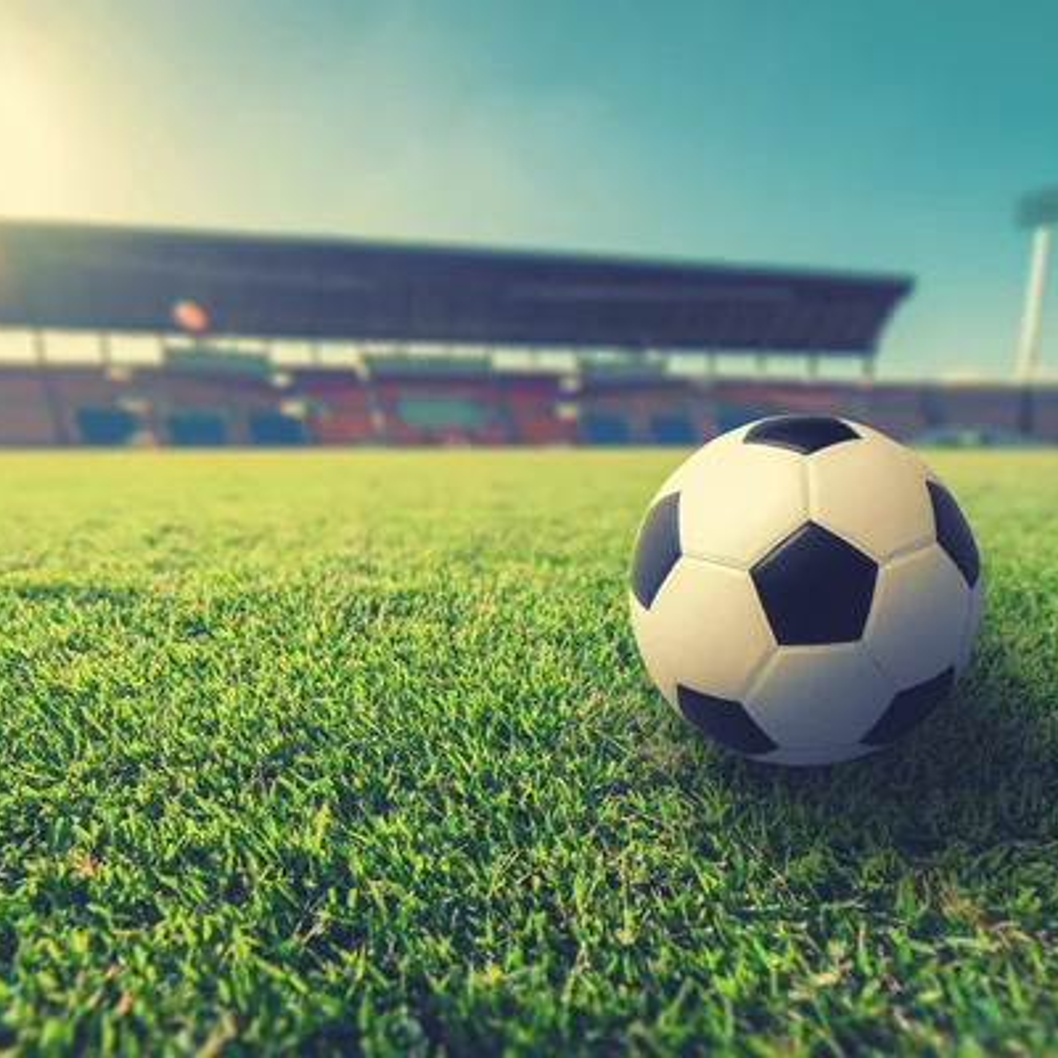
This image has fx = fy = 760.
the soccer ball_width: 8.7in
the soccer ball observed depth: 18.6in
